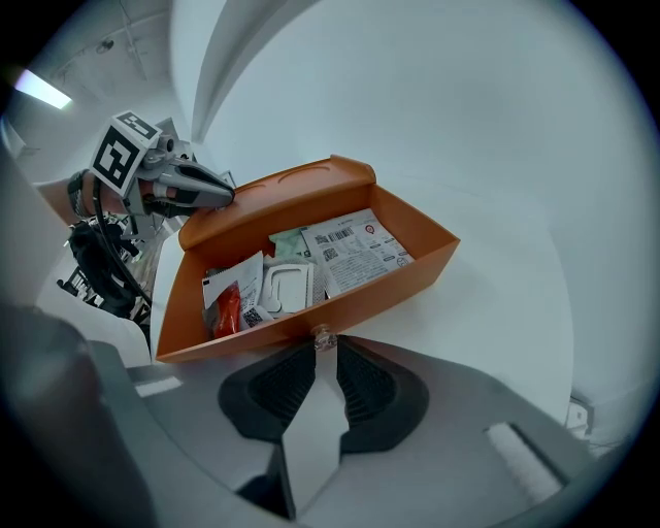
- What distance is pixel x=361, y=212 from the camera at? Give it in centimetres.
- 20.8 cm.
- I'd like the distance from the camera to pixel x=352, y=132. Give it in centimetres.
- 39.4 cm.
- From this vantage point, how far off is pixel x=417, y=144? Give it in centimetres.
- 29.7 cm.
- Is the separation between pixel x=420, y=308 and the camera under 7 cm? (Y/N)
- N.
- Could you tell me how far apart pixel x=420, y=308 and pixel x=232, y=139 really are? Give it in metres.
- 1.655 m.
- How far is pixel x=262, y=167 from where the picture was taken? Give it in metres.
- 0.926 m.
